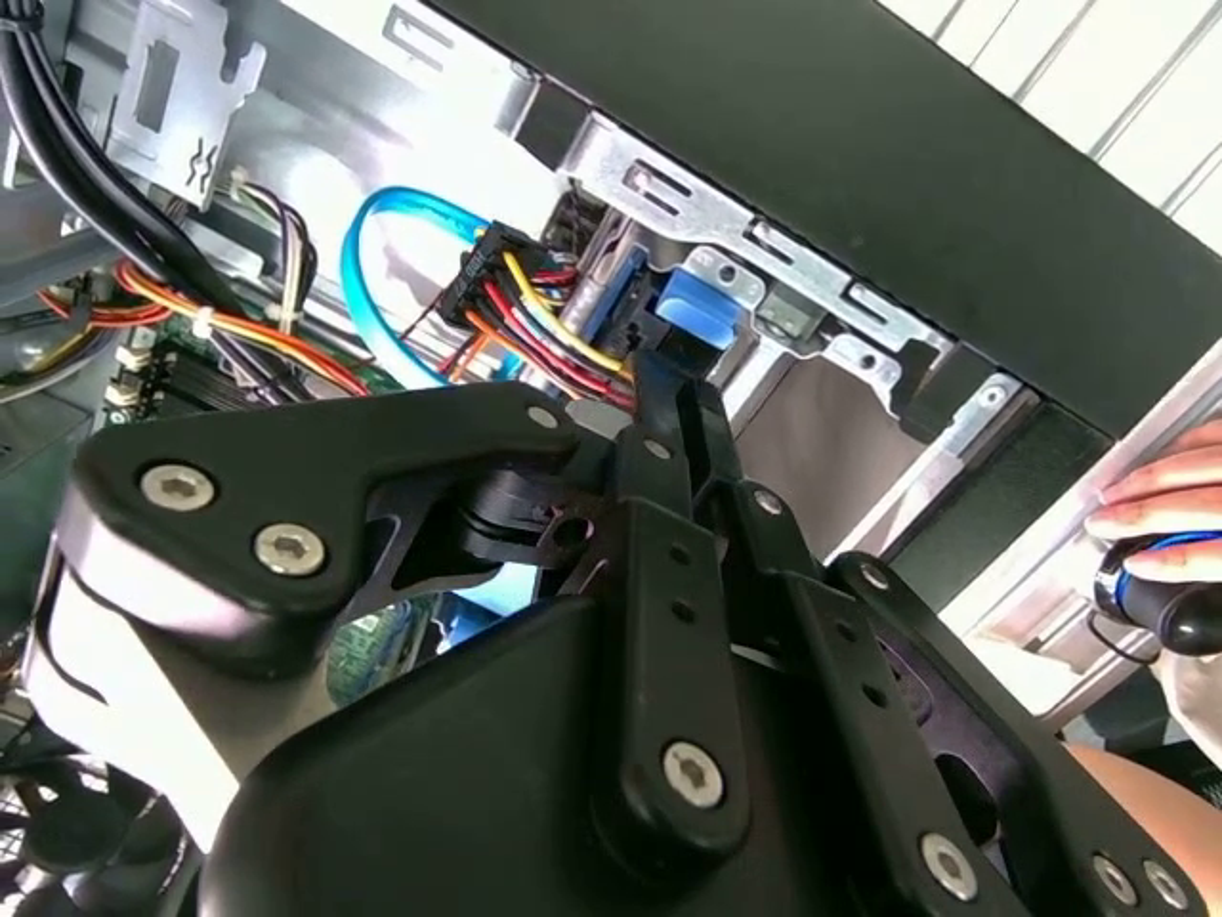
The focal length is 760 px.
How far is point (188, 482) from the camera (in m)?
0.072
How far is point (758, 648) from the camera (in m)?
0.101
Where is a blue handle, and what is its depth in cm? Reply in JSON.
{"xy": [697, 308], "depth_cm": 15.1}
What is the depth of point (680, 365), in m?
0.160
